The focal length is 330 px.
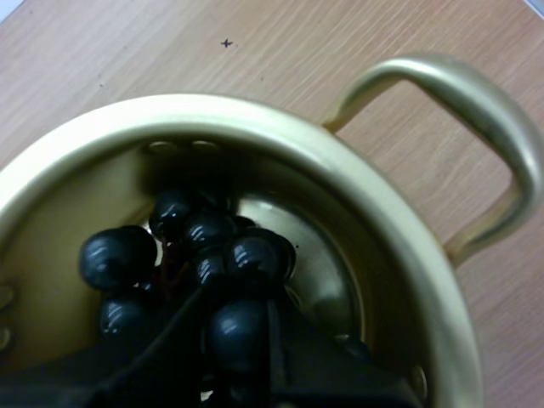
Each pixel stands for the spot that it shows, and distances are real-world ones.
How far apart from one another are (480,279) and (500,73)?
0.319ft

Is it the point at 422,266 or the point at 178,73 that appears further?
the point at 178,73

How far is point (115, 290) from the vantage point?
0.111 m

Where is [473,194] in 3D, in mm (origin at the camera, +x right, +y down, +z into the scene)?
(93, -6, 153)

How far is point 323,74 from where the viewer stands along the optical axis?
0.531 feet

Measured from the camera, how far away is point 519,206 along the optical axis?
0.224ft

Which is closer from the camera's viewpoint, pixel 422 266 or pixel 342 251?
pixel 422 266

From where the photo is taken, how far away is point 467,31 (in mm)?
156

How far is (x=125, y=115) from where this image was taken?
92 millimetres

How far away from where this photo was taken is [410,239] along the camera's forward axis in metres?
0.079

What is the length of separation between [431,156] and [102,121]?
138mm

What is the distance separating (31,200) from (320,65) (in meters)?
0.134

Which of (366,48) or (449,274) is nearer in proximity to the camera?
(449,274)

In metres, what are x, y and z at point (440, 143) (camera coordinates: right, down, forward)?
(0.079, -0.030, 0.155)

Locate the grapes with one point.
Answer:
(230, 252)

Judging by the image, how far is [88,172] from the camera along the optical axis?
103mm

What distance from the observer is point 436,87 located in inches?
2.65

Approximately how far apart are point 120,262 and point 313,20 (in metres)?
0.143
